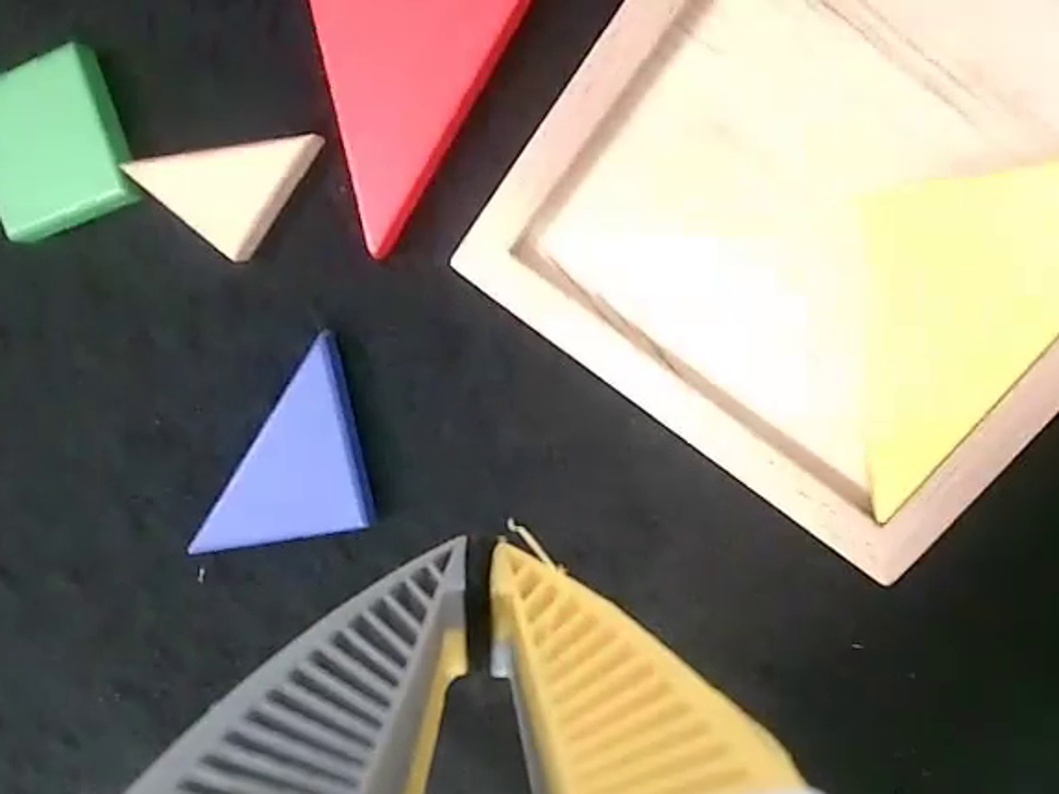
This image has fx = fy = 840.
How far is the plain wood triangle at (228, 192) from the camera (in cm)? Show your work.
True size ~ 2.5 cm
Endpoints: (222, 148), (239, 262)
Size in the image = sqrt((239 - 222)**2 + (262 - 148)**2) = 115 px
Depth = focal length * true size / size in the image = 840 * 2.5 / 115 = 18.3 cm
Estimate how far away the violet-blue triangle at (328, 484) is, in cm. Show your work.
True size ~ 3.3 cm
Endpoints: (254, 439), (374, 512)
Size in the image = sqrt((374 - 254)**2 + (512 - 439)**2) = 140 px
Depth = focal length * true size / size in the image = 840 * 3.3 / 140 = 19.8 cm
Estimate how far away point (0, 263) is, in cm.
21.4
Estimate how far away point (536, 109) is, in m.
0.181
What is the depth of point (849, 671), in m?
0.194
